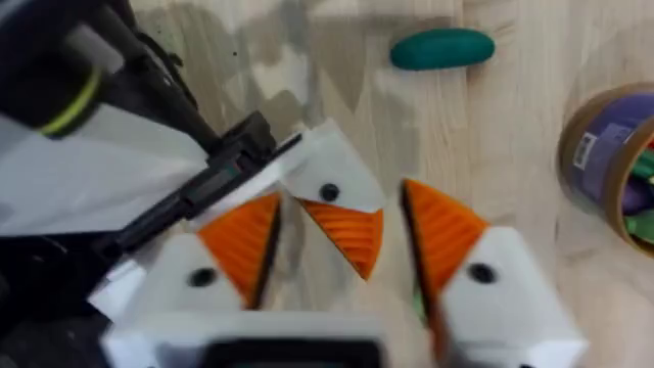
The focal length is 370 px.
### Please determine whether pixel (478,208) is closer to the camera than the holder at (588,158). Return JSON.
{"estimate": false}

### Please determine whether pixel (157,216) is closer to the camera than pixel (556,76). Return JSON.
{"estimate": true}

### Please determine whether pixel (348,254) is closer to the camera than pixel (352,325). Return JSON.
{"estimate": false}

